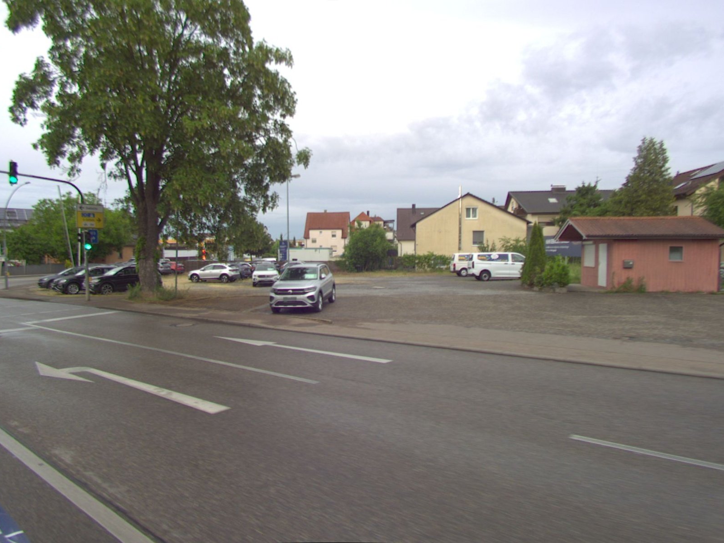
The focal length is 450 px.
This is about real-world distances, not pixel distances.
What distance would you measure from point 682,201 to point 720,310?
44.5 m

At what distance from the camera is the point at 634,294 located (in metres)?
18.7

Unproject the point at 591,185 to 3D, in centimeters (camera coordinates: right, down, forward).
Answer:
(3061, -1125, 6246)

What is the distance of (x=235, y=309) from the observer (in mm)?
16674

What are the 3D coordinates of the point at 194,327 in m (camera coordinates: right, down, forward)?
(-4.71, 1.53, 12.44)

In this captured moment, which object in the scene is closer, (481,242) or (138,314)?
(138,314)

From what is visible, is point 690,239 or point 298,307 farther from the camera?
point 690,239

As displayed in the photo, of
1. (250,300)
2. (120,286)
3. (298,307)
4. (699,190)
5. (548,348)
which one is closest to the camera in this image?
(548,348)

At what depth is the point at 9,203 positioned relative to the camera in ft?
154

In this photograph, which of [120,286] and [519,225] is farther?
[519,225]

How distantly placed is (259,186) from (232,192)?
1257 millimetres

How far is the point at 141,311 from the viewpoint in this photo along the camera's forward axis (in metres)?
16.0

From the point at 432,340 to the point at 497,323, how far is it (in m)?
3.79

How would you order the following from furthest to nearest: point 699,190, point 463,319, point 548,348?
point 699,190, point 463,319, point 548,348

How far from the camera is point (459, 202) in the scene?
49870 mm

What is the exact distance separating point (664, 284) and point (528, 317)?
10576mm

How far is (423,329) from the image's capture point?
36.2ft

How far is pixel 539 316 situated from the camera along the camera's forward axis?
13.4 metres

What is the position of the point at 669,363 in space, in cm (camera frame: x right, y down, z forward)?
(433, 127, 667)

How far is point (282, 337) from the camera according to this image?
1010 centimetres

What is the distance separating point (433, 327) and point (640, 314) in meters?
6.49

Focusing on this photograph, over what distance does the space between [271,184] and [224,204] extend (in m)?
2.42

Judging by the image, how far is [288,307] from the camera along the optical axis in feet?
48.5
